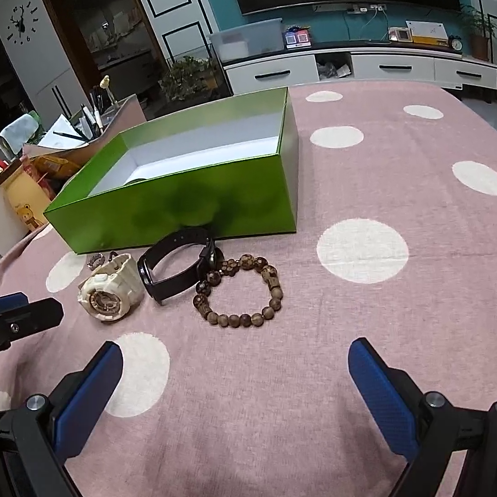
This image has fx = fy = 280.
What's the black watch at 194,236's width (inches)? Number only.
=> 2.6
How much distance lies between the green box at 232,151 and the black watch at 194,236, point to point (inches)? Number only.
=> 7.1
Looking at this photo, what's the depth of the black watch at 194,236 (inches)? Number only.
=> 9.8
